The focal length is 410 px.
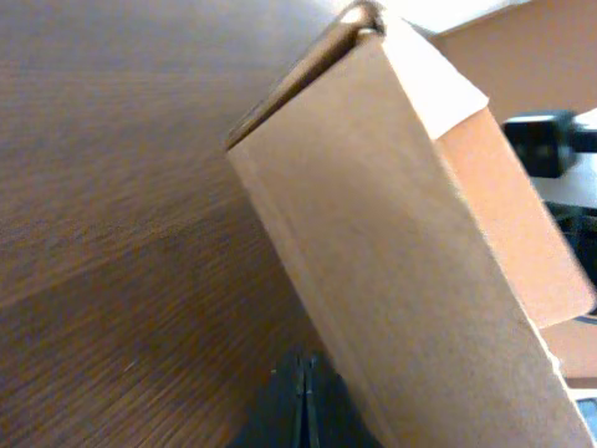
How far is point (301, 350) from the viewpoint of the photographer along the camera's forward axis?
0.204 m

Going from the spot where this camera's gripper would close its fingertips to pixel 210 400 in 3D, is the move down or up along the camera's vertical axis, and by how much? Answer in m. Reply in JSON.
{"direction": "down", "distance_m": 0.032}

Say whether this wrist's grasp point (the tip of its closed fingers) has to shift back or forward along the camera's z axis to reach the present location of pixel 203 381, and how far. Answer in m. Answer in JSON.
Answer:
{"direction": "forward", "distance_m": 0.055}

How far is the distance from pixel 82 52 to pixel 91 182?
0.146 ft

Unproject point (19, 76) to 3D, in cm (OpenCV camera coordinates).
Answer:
(-8.0, -4.2, 11.7)

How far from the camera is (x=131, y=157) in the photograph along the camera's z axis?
14.3 centimetres

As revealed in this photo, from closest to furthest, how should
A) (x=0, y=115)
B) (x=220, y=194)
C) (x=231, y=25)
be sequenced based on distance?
(x=0, y=115) < (x=220, y=194) < (x=231, y=25)

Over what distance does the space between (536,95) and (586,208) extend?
22.67 inches

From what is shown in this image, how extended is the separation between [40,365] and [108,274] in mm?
31

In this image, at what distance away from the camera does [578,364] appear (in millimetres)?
823

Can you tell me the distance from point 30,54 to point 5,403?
9.7cm

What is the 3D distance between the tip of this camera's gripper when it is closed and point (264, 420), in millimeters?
34

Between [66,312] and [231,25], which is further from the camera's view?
[231,25]

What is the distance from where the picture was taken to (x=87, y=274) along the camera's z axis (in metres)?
0.122

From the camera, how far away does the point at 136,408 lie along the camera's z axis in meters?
0.127

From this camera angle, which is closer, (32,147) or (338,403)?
(338,403)

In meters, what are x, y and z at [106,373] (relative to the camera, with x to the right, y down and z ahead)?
(-0.057, 0.045, 0.121)

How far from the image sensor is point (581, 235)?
0.267 metres

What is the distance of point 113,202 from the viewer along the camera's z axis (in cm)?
13.4

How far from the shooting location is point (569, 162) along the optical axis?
26.6cm

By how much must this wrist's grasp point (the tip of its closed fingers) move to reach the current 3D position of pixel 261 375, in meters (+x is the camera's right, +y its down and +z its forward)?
(-0.018, 0.032, 0.082)

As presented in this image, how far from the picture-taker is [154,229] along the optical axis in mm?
145

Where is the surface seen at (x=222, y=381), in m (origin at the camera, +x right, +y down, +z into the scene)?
(-0.030, 0.061, 0.158)

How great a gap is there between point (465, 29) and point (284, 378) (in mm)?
887

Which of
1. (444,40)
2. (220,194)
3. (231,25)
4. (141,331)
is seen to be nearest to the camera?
(141,331)

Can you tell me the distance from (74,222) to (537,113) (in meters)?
0.285

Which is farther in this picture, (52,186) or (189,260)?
(189,260)
